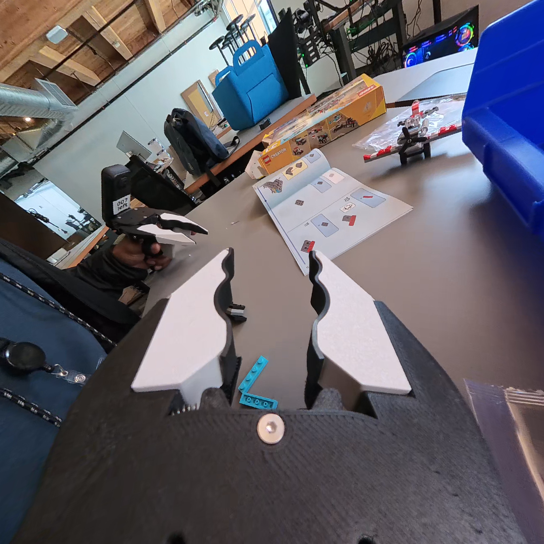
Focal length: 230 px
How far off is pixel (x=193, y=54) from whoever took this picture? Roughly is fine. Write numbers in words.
five hundred centimetres
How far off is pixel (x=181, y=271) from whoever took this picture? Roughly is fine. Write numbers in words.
forty-three centimetres
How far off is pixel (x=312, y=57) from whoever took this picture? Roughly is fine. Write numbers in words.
two hundred fourteen centimetres
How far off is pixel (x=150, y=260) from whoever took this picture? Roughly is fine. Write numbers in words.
forty-five centimetres
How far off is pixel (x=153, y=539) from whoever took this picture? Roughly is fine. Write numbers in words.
four centimetres
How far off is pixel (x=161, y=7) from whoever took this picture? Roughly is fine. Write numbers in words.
four hundred eighty-two centimetres
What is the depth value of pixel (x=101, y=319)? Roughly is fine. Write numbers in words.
thirty-six centimetres
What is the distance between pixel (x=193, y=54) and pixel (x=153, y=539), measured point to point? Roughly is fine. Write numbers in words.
seven hundred twelve centimetres
